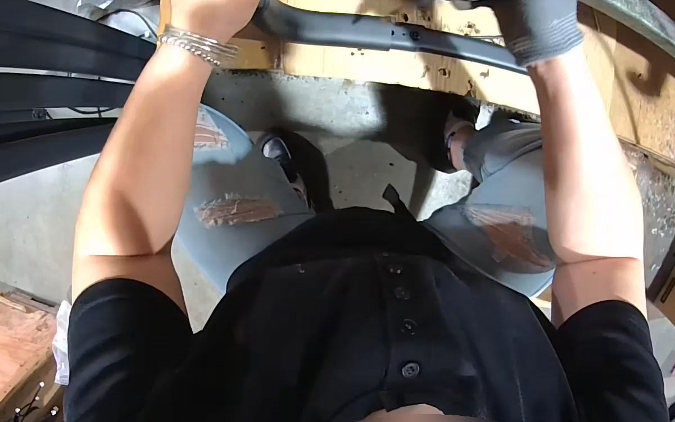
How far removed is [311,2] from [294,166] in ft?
1.15

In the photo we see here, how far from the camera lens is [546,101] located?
235 millimetres

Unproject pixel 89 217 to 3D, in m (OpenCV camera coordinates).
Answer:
(-0.179, 0.003, 0.205)

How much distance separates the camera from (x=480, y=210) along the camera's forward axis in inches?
15.16

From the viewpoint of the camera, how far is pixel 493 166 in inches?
15.58

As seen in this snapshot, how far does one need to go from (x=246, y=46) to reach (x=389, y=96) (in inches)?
13.78

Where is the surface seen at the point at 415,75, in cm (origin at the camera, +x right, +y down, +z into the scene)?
(10.5, -18.0, 43.1)

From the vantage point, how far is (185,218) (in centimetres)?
37.8

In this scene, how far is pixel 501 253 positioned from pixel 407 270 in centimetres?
18.9

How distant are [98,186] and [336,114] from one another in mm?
554

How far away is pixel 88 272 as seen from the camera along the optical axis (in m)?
0.20

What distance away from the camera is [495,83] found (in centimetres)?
42.9

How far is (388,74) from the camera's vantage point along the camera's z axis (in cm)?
43.2

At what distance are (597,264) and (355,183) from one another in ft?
1.85

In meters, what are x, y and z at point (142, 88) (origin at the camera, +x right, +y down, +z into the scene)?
(-0.137, -0.090, 0.209)

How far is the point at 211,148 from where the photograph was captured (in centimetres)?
38.4

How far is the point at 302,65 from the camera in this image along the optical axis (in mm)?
429
